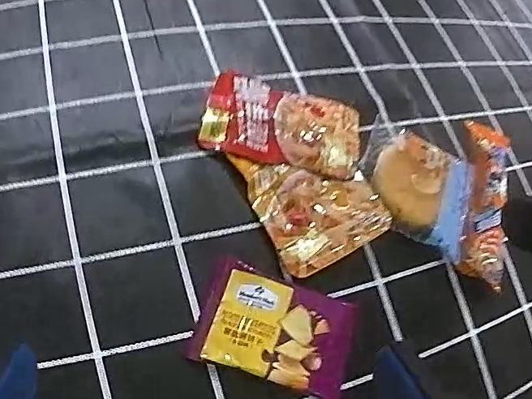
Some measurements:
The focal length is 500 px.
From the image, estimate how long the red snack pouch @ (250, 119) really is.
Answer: Roughly 3.6 in
